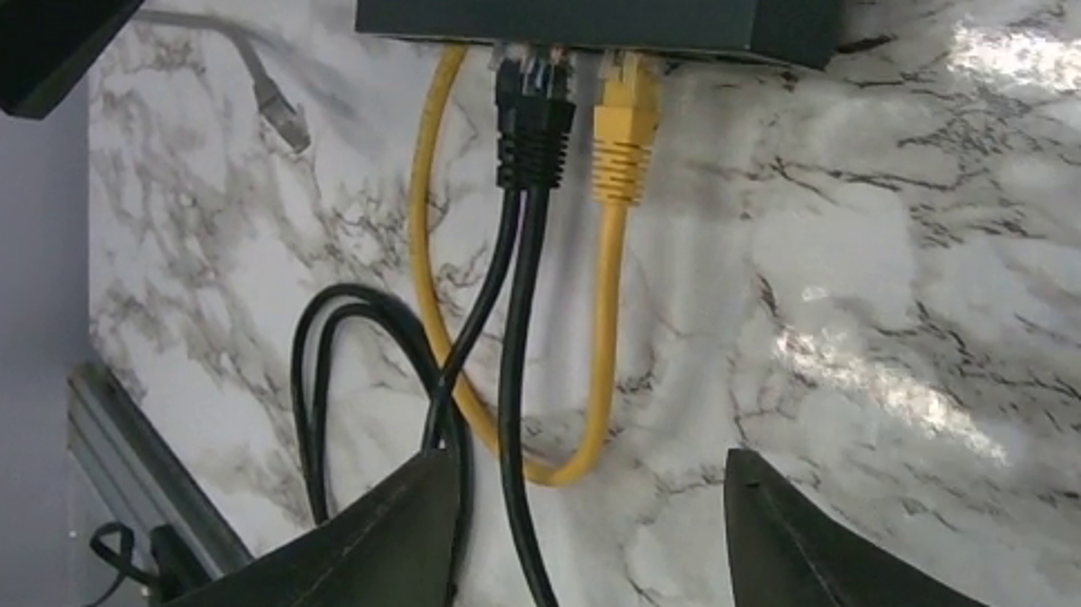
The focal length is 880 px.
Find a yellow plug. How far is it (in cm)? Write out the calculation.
Location: (628, 110)
Edges: (594, 129), (655, 131)
Apparent span = sqrt((655 - 594)^2 + (131 - 129)^2) = 61 px
Real span: about 1.4 cm
Depth = focal length * real span / apparent span = 880 * 1.4 / 61 = 20.2 cm
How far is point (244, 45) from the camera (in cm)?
38.6
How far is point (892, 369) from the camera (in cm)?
18.7
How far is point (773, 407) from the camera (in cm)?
21.0
